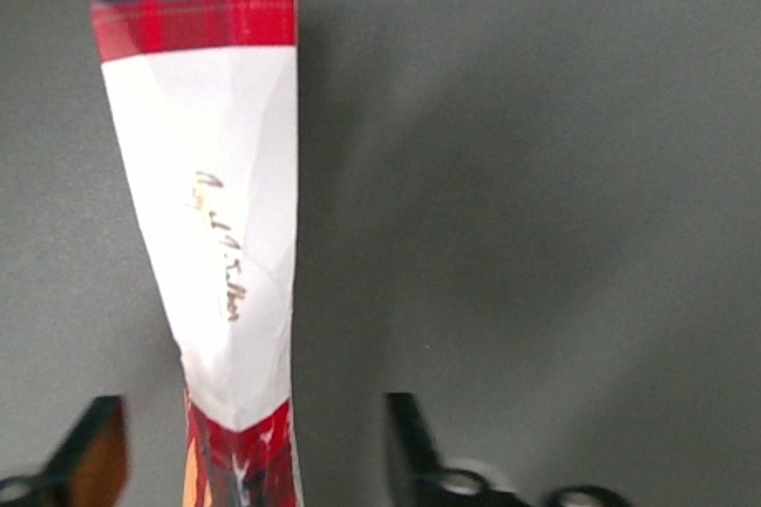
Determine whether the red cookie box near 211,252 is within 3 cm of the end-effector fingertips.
No.

